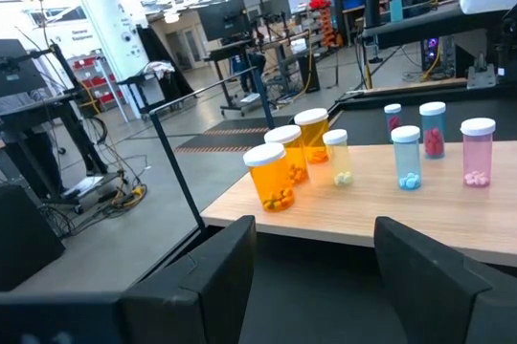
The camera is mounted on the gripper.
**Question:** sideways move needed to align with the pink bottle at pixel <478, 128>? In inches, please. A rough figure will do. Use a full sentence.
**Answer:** The sideways correction needed to align the end effector with the pink bottle at pixel <478, 128> is 6 in right.

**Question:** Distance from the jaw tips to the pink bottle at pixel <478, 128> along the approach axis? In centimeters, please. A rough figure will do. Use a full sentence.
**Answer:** The remaining forward travel before the fingers are even with the pink bottle at pixel <478, 128> is 17 cm.

